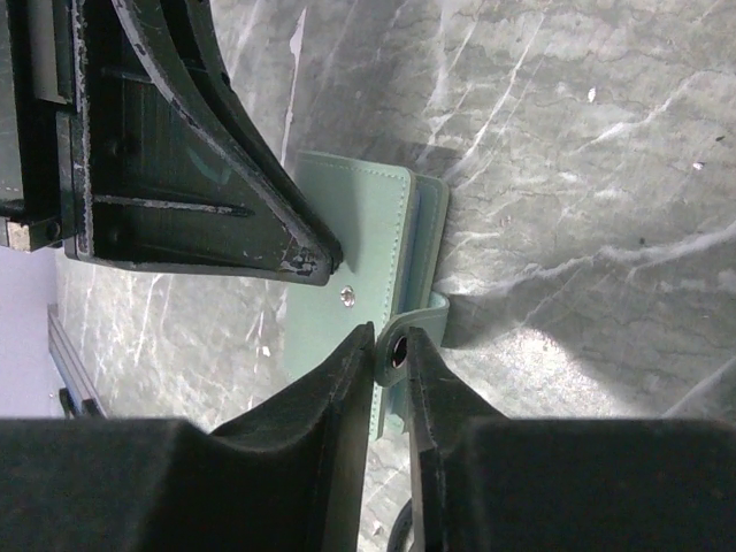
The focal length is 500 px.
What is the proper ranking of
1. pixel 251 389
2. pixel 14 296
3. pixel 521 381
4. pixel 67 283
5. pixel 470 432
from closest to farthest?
pixel 470 432
pixel 521 381
pixel 251 389
pixel 67 283
pixel 14 296

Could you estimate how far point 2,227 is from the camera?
6.30 inches

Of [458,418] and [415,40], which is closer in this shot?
[458,418]

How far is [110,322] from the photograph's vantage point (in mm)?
527

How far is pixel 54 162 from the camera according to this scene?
0.548 feet

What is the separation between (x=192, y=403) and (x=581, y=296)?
1.049ft

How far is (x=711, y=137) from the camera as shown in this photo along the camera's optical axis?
11.3 centimetres

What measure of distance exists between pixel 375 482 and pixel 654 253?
0.523ft

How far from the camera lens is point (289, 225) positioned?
0.180 meters

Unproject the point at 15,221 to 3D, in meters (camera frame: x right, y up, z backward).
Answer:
(-0.106, 0.017, -0.159)

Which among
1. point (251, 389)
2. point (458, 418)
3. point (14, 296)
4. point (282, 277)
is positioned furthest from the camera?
point (14, 296)

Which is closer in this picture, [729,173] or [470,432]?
[470,432]

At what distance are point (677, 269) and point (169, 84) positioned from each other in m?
0.155

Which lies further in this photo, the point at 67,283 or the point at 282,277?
the point at 67,283

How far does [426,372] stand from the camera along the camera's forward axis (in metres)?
0.103

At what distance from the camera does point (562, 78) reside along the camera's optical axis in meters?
0.139

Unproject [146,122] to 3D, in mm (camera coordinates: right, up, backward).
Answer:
(-73, 51, -170)

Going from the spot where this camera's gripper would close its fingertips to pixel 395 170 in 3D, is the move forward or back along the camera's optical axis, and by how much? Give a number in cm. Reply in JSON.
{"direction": "forward", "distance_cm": 2.1}

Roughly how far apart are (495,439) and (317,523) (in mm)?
43

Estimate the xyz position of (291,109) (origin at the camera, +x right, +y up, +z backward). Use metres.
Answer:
(-0.036, 0.080, -0.243)

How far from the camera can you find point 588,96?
0.439ft

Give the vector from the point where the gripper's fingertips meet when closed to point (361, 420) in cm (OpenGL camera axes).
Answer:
(-0.8, -1.5, 3.4)

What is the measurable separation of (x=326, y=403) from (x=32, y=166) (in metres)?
0.133

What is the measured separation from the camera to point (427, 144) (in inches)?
7.11

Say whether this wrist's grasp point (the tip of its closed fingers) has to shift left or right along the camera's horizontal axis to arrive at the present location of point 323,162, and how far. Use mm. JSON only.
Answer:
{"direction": "left", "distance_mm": 23}

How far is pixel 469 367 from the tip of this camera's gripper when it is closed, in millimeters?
44

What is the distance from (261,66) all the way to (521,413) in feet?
0.686
